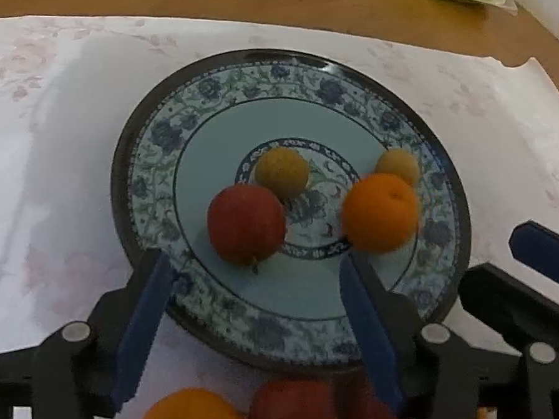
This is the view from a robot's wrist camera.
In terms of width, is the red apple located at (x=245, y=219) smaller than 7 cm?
Yes

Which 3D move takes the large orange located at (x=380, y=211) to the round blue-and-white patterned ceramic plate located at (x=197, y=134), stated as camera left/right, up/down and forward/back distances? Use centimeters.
left by 8.0; up by 3.3; forward by 3.9

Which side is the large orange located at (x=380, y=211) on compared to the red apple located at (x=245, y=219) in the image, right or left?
right

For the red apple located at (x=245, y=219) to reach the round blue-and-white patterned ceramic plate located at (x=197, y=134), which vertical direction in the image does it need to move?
up

